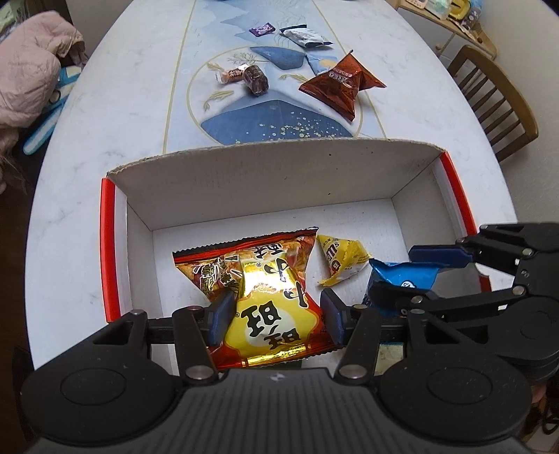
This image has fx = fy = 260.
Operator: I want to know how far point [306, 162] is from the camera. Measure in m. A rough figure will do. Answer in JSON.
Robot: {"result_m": 0.19}
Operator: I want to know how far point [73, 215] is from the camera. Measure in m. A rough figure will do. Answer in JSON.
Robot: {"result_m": 0.23}
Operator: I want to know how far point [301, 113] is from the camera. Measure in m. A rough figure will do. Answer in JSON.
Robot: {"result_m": 0.32}
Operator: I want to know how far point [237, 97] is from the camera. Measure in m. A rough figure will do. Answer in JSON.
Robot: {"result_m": 0.31}
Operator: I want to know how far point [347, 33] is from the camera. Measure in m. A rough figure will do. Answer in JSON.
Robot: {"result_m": 0.42}
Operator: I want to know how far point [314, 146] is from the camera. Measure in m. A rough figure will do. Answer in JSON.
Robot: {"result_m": 0.18}
